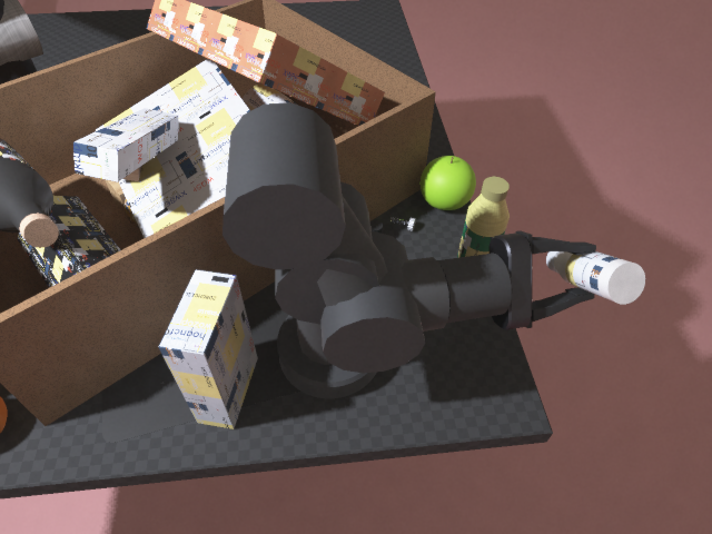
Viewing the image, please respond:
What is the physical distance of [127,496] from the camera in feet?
4.618

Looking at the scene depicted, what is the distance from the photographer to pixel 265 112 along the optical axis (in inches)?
17.29

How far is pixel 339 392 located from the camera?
1.988 ft

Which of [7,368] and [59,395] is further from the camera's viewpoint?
[59,395]

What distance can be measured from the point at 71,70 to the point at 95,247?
29.2 centimetres

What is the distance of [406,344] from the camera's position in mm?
497

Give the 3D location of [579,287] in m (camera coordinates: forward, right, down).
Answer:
(0.592, 0.244, 0.023)

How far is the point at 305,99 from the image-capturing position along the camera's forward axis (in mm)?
638

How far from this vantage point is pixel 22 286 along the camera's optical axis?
719mm

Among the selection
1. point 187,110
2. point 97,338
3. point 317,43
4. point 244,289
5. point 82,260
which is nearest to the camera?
point 97,338

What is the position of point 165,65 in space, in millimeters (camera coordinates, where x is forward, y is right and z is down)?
(864, -305, -323)

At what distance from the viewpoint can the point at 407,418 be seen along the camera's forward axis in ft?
1.983

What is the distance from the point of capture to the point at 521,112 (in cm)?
253.9

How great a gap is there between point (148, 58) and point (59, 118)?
16.1 cm

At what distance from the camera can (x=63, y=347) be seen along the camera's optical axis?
548mm

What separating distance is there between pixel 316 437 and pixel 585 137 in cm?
225.5

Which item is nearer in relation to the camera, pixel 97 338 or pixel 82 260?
pixel 97 338

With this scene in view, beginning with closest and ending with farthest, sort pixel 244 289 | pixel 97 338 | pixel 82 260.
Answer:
pixel 97 338 → pixel 82 260 → pixel 244 289

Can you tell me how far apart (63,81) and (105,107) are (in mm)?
72

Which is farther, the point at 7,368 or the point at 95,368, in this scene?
the point at 95,368

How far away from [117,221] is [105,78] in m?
0.219

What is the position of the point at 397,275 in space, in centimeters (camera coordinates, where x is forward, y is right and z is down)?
(50.1, 3.9, 0.8)

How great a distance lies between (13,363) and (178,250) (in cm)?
18.6
